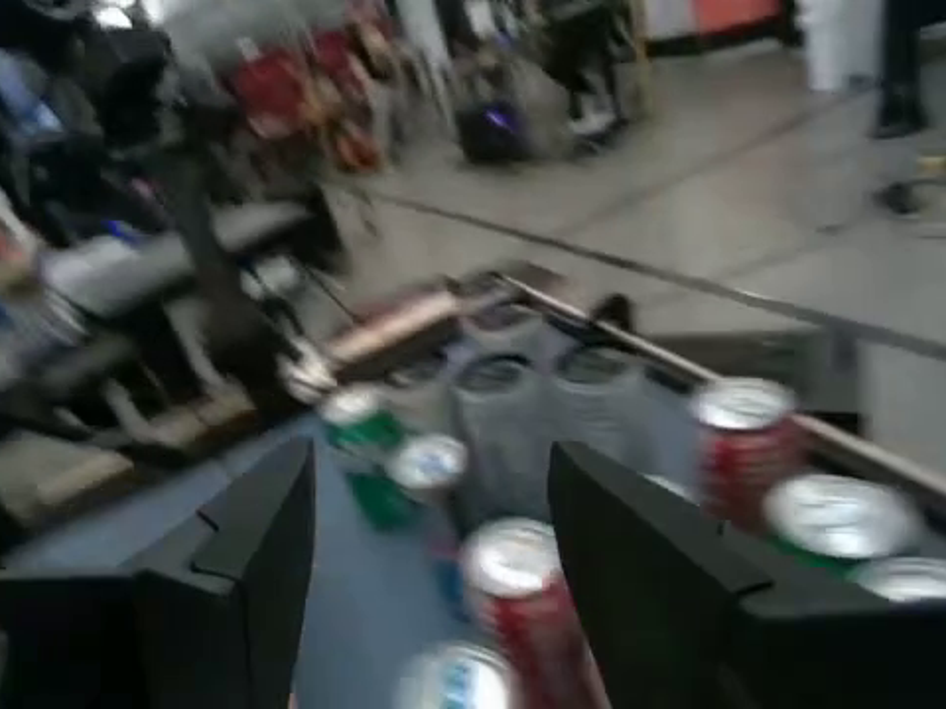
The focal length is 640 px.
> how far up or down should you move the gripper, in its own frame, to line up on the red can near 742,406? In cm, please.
10.8 cm down
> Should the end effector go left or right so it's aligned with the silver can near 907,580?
right
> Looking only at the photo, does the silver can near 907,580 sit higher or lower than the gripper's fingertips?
lower
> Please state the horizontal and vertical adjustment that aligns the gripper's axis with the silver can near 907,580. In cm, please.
19.4 cm to the right and 11.5 cm down
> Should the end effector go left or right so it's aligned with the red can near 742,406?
right
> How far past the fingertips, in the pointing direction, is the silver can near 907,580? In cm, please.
10.9 cm
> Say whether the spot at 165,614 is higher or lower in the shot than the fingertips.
lower
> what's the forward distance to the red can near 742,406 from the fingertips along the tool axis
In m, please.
0.257 m
